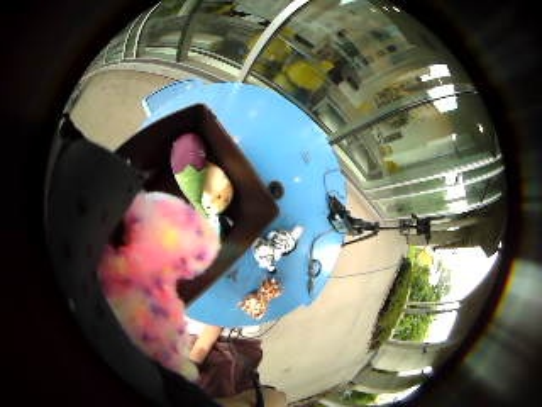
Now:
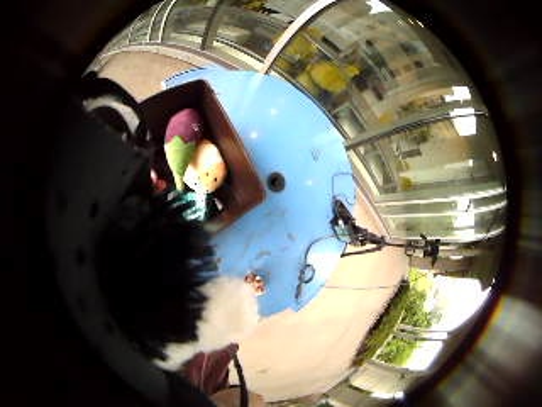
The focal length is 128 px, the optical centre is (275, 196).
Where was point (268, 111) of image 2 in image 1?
[260, 124]
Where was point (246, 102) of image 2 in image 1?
[239, 117]
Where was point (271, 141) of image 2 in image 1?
[268, 153]
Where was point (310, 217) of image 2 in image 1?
[309, 218]
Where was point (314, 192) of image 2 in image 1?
[309, 195]
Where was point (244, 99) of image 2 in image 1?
[237, 113]
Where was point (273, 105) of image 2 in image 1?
[264, 119]
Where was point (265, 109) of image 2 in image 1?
[257, 123]
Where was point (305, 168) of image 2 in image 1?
[299, 175]
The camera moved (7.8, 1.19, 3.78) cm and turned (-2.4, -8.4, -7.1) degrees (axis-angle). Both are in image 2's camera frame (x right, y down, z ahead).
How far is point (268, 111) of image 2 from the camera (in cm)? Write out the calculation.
In image 1: (260, 124)
Lens distortion: too large to triangulate
Estimated depth ≈ 45.4 cm
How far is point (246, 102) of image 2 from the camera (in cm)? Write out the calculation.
In image 1: (239, 117)
Lens distortion: too large to triangulate
Estimated depth ≈ 42.7 cm
